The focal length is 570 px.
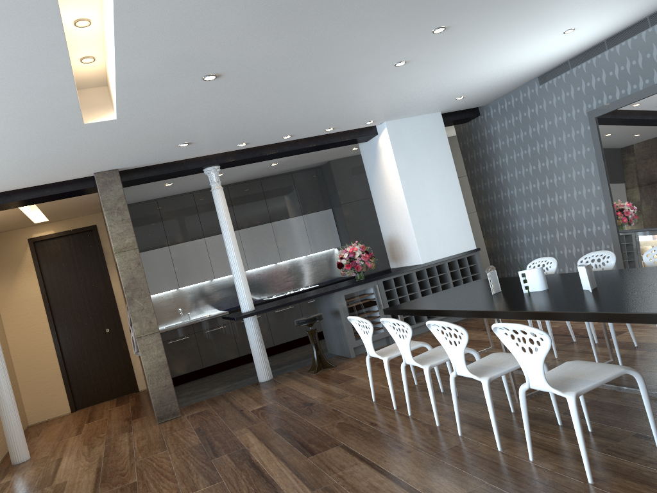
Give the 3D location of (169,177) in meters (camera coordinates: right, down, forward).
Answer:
(-2.08, -0.90, 7.44)

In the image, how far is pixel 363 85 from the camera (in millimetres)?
5862

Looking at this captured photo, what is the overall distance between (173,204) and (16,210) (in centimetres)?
252

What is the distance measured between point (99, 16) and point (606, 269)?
4.42m

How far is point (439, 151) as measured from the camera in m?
8.22

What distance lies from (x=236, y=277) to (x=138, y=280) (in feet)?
4.29

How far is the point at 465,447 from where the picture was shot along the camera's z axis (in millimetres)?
3645

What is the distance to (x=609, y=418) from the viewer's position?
352cm

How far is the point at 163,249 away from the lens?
30.7 ft

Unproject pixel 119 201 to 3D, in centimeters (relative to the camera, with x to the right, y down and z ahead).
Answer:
(-245, -52, 665)

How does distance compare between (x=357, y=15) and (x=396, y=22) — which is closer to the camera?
(x=357, y=15)

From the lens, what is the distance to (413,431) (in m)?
4.18

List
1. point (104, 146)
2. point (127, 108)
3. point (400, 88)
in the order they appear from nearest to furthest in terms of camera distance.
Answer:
point (127, 108) < point (104, 146) < point (400, 88)

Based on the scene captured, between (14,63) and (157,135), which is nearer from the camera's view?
(14,63)

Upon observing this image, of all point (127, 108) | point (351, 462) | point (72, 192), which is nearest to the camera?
point (351, 462)

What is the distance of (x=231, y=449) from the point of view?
489 centimetres

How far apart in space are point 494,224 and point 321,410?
5.06 metres

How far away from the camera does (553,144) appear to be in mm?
7640

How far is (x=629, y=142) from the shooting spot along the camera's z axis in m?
6.51

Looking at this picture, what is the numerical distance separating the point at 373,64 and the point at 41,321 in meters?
6.71

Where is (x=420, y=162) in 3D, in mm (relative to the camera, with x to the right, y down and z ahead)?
(1309, -1190, 8090)

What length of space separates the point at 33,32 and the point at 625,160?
20.1ft

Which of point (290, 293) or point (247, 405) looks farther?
point (290, 293)
